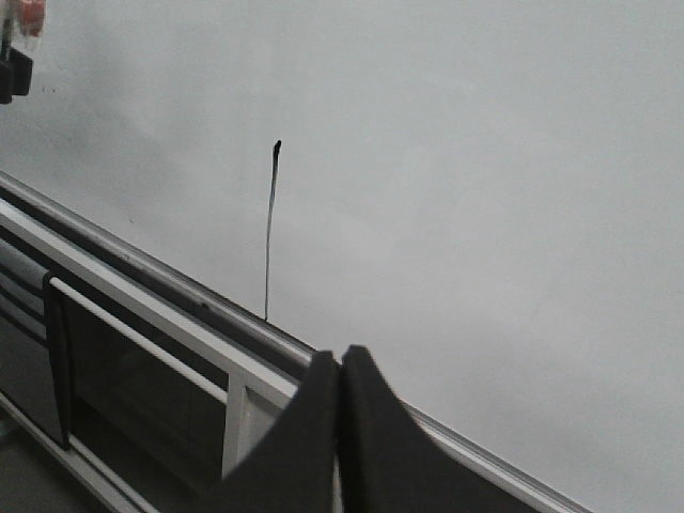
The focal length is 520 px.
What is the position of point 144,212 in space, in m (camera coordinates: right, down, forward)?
(-0.181, -0.030, 0.472)

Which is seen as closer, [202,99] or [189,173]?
[202,99]

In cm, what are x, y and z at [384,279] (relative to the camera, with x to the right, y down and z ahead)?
(2.5, 2.3, 34.8)

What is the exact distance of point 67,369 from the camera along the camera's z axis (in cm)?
69.1

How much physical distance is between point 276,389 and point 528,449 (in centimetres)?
20.5

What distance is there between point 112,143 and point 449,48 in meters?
0.322

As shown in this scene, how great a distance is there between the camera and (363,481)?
66 mm

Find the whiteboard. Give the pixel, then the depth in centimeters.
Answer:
(481, 192), 29.3 centimeters

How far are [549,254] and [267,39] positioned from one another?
21.9 centimetres

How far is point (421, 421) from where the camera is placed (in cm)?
36.4

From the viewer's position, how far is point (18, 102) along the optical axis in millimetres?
534

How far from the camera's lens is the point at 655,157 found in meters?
0.242

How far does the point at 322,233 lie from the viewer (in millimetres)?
365

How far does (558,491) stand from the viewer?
0.325 metres

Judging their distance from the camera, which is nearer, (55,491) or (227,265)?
(227,265)

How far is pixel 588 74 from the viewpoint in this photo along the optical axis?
246 mm

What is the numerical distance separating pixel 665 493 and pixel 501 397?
9.6 cm

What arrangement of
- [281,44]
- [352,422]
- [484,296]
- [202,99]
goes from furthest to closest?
[202,99] → [281,44] → [484,296] → [352,422]
